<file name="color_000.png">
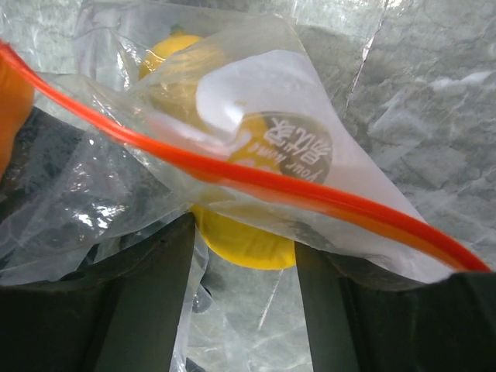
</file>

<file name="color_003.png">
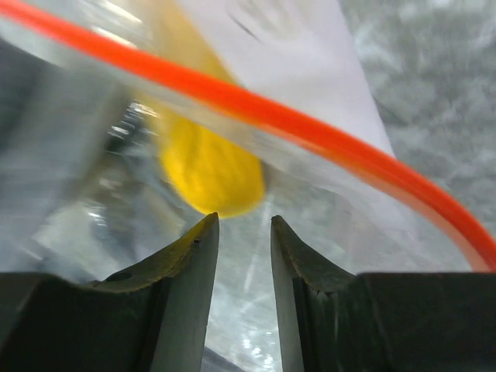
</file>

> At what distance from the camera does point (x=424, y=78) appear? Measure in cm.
12.2
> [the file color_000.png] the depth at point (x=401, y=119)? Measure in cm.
13.0
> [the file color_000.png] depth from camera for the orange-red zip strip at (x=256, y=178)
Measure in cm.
9.0
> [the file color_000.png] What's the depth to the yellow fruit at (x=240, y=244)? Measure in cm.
14.1
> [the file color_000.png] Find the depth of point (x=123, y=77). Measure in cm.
18.1
